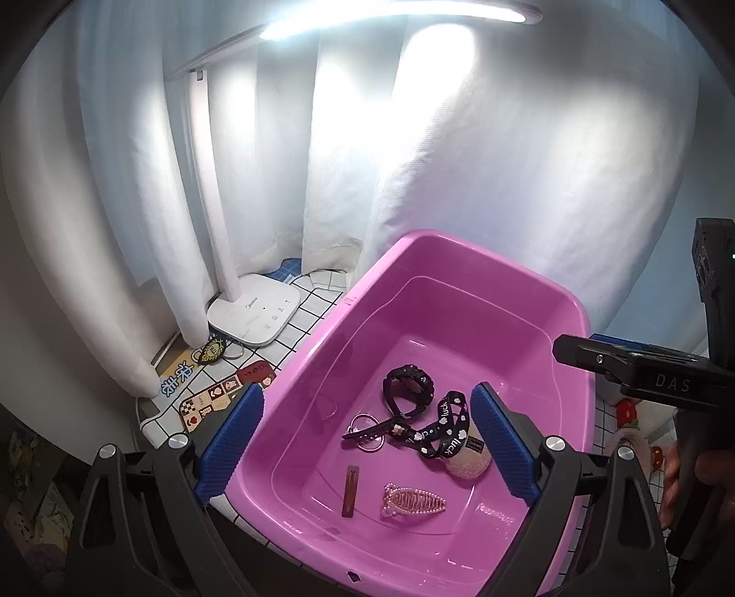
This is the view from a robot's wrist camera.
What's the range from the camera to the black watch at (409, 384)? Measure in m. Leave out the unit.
0.379
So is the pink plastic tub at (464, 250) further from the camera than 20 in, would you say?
no
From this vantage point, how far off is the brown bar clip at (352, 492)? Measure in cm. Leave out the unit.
28.6
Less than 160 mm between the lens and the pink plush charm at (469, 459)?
no
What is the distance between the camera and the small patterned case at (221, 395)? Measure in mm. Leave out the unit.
349
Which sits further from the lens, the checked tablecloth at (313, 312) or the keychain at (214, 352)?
checked tablecloth
